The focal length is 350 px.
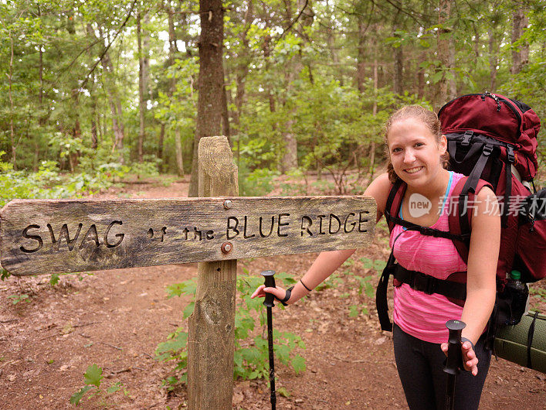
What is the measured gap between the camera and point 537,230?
5.24 ft

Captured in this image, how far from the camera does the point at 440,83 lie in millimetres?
5640

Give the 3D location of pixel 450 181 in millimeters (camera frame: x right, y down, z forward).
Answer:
(848, -113, 1671)

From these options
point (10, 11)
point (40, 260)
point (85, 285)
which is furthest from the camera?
point (10, 11)

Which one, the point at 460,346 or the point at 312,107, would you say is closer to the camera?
the point at 460,346

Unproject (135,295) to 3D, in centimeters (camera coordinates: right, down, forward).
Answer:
(-200, 132, 506)

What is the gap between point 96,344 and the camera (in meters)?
3.70

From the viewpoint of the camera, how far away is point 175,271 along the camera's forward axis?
5991mm

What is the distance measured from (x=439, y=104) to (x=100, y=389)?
5860 mm

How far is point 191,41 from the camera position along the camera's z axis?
1707 centimetres

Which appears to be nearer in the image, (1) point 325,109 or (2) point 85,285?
(2) point 85,285

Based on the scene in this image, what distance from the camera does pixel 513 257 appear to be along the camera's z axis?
1689 mm

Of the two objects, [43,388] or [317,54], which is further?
[317,54]

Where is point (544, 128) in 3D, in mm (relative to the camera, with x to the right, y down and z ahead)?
(4287, -1216, 5543)

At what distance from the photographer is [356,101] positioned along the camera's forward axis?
25.7 feet

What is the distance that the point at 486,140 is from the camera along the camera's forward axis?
181 cm

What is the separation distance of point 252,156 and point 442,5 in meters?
8.99

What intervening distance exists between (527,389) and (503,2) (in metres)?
6.46

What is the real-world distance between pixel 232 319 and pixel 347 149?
14529 millimetres

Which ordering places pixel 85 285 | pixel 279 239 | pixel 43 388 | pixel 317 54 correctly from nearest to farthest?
pixel 279 239 < pixel 43 388 < pixel 85 285 < pixel 317 54

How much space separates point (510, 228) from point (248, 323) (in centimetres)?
210

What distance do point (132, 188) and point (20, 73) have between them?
7028mm

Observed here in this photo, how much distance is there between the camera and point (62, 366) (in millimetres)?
3270
